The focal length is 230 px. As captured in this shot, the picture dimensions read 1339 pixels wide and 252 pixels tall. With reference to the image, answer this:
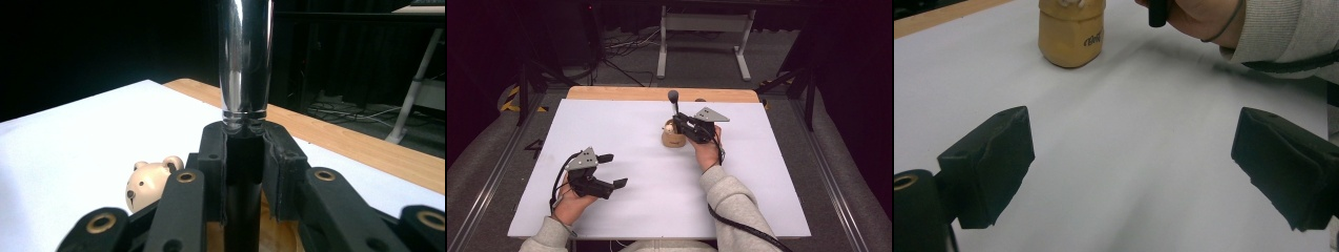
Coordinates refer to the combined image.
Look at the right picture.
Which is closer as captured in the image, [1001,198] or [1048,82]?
[1001,198]

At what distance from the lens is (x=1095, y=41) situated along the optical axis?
0.921ft

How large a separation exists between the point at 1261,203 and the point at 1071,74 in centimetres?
23.7

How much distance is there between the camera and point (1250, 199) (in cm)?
19.0

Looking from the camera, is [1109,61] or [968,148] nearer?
[968,148]

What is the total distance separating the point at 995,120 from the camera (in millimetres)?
77

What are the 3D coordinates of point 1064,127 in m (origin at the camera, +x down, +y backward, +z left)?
(0.001, -0.224, 0.051)

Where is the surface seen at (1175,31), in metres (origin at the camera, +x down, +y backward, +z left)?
(-0.164, -0.390, -0.102)

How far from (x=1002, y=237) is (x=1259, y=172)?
0.16m

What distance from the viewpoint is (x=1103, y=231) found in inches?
6.41

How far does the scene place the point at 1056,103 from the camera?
0.24 meters

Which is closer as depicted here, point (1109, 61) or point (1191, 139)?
point (1191, 139)

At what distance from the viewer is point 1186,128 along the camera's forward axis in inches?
9.37

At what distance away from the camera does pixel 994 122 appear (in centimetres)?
7.6

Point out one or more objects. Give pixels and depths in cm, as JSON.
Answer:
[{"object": "wooden holder", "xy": [1071, 33], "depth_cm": 25.2}]

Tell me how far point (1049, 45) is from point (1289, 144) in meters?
0.26

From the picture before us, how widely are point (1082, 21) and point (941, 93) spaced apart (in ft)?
0.55

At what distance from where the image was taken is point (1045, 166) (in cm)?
19.3
